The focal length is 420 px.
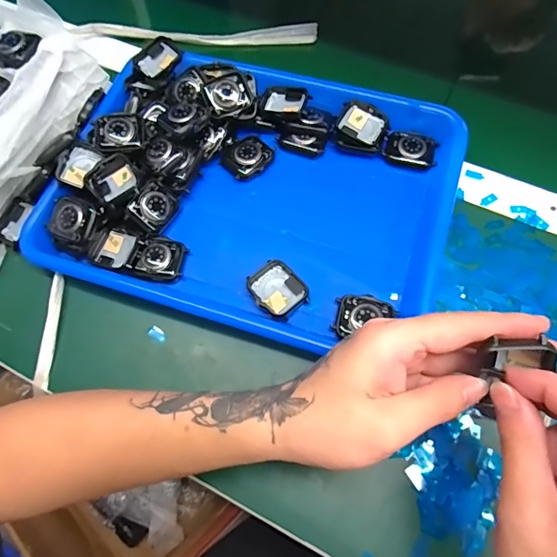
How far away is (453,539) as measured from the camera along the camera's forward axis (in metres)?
0.28

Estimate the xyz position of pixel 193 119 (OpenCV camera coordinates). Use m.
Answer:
(-0.074, -0.138, 0.364)

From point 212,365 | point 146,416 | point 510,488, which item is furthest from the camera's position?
point 212,365

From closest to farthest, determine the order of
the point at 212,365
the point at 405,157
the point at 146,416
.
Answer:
the point at 146,416, the point at 212,365, the point at 405,157

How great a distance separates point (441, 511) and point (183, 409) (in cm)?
18.7

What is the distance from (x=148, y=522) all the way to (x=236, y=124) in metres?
0.83

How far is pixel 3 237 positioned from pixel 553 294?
0.47m

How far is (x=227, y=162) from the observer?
384 millimetres

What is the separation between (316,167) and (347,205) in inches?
1.87

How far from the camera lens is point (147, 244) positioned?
351 mm

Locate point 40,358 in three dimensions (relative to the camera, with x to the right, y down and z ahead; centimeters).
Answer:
(-18.5, 6.2, 32.5)

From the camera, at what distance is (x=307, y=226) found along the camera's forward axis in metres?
0.37

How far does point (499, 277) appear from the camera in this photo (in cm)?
34.3

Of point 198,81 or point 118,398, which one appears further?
point 198,81

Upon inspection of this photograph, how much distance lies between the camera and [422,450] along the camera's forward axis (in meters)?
0.30

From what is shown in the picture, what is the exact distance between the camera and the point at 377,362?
207 mm

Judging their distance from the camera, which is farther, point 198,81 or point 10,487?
point 198,81

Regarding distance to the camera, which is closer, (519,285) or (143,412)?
(143,412)

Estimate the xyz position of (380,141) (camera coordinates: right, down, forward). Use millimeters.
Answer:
(94, -126, 384)

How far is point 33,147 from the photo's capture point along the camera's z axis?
0.37m

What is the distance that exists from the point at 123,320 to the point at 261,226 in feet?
0.46

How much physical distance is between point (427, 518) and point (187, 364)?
0.662 ft

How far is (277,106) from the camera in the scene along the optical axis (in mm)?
399
